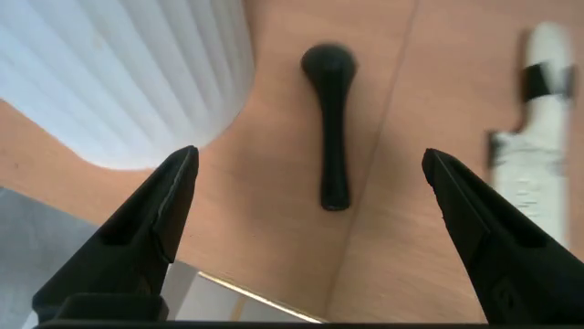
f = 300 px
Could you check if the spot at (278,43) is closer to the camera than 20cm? No.
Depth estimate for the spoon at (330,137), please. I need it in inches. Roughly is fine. Approximately 8in.
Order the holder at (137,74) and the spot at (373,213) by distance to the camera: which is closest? The holder at (137,74).
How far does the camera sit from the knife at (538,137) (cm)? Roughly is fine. Approximately 23cm.
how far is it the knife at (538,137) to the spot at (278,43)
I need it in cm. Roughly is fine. Approximately 22cm.
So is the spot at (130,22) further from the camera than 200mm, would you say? No.
